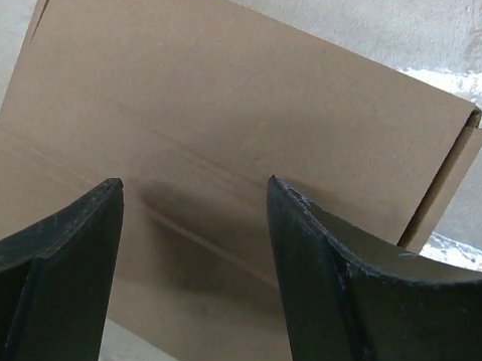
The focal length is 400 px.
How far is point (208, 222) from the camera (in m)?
0.156
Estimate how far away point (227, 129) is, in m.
0.153
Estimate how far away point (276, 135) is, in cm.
14.9
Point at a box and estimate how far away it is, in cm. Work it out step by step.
Position in the image: (150, 82)
Endpoints: (147, 340), (279, 24)
Span in pixels = sqrt((279 - 147)^2 + (340 - 24)^2) = 342 px
Actual span: about 13.8 cm
Distance from the camera = focal length * actual span / span in pixels = 400 * 13.8 / 342 = 16.1 cm
